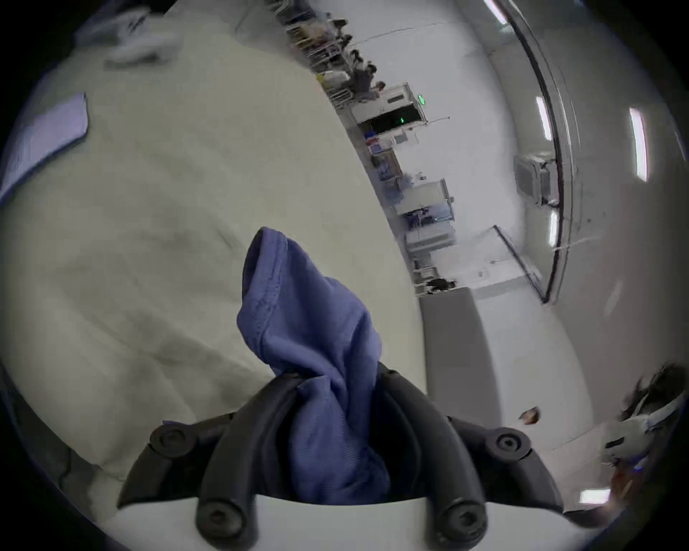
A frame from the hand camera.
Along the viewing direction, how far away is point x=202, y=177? 204 mm.
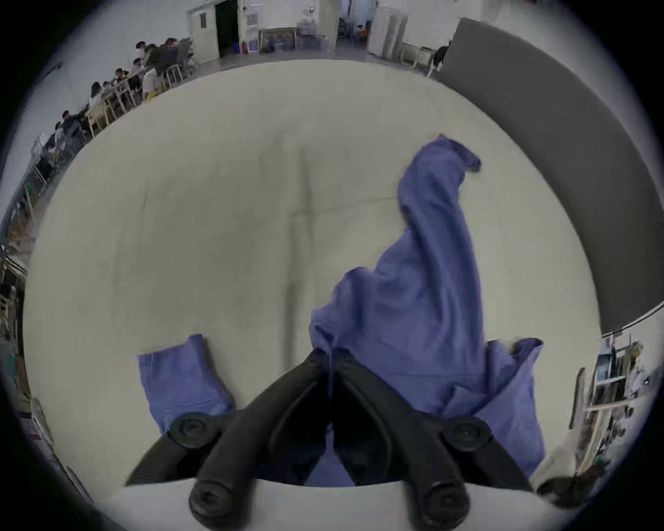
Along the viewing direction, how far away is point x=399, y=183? 204 mm.
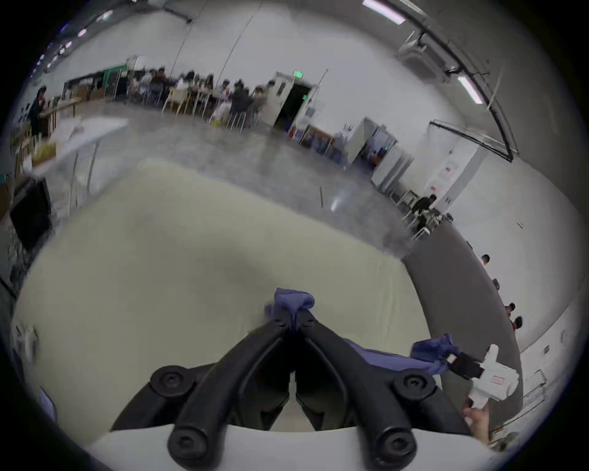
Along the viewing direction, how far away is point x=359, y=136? 5561 mm.
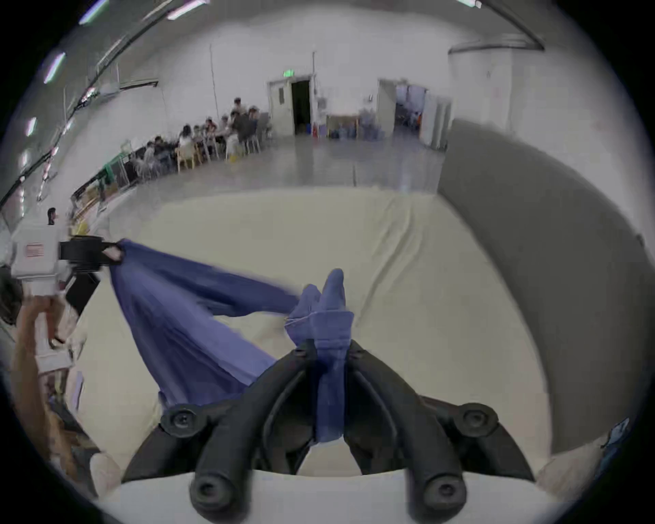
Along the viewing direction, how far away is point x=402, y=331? 465 mm.
